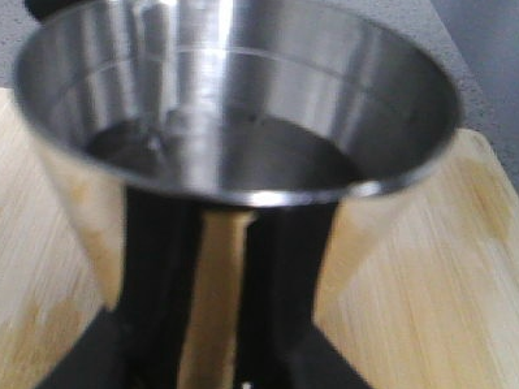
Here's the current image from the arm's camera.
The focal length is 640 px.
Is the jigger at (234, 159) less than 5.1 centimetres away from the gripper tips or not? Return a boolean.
True

